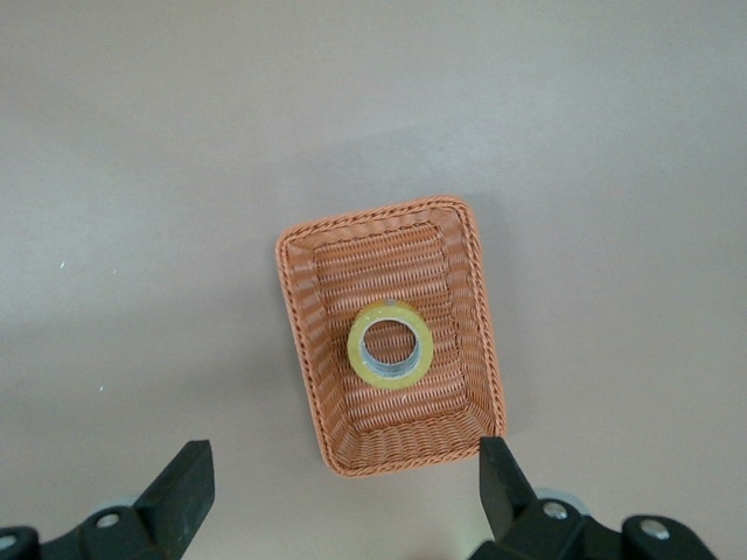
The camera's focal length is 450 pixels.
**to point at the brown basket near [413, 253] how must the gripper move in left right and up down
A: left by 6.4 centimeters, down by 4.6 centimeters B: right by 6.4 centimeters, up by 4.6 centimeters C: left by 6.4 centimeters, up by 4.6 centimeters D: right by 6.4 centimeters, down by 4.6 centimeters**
B

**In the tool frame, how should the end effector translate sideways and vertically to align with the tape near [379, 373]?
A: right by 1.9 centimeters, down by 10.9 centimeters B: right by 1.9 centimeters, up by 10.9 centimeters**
A

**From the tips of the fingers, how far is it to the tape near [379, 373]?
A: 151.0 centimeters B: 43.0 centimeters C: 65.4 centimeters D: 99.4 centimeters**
B

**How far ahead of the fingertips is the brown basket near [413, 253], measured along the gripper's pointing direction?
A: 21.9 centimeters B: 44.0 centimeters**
B

